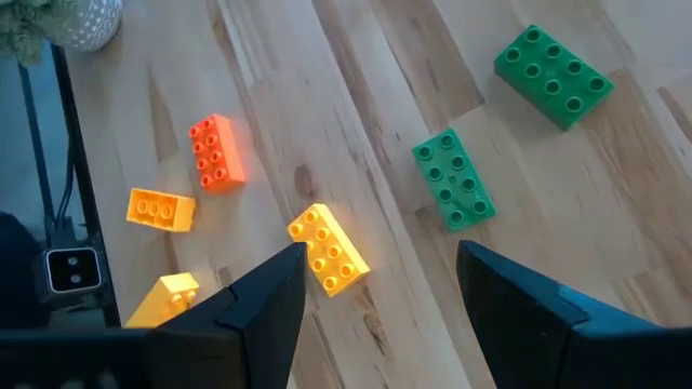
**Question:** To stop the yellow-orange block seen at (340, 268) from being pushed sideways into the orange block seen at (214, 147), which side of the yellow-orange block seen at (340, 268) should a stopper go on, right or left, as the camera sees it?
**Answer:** left

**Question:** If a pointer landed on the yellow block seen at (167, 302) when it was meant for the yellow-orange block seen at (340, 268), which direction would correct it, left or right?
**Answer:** right

